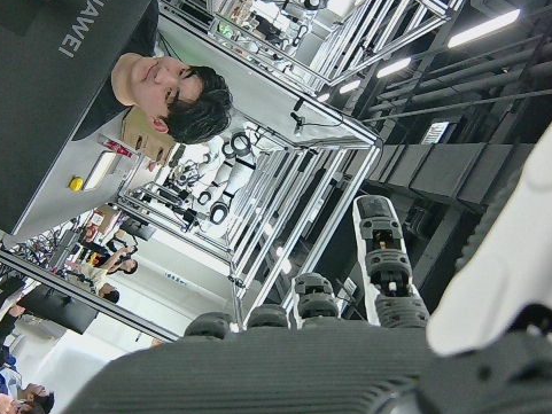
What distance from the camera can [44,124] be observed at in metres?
0.615

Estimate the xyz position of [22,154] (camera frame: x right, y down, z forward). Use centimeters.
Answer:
(-29.3, -6.1, 61.4)

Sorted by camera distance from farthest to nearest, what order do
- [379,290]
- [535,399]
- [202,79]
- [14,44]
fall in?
[202,79] > [14,44] > [379,290] > [535,399]

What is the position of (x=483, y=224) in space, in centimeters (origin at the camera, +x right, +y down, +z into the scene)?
(5.1, 0.4, 13.1)

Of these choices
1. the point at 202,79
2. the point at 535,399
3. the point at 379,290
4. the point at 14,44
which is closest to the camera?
the point at 535,399

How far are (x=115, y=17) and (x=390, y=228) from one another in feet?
1.626

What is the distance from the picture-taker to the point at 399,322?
0.679 ft

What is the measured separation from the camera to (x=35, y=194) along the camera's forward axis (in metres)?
0.620

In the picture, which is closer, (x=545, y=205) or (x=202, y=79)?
(x=545, y=205)

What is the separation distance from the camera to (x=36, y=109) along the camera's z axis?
2.010ft

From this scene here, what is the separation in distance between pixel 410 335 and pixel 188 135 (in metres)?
1.165

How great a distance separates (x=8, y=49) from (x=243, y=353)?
0.607m

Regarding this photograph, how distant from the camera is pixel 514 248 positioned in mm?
107

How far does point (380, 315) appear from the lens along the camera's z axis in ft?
0.708

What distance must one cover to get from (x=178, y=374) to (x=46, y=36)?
597 mm

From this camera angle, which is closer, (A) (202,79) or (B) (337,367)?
(B) (337,367)

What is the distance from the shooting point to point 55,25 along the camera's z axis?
60.9 cm

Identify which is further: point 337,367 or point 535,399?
point 337,367

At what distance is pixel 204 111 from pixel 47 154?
0.624 meters

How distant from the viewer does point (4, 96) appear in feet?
1.998

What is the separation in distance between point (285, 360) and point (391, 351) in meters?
0.025

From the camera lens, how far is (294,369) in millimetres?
118

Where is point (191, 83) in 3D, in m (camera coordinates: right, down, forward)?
(-0.191, -0.280, 1.195)
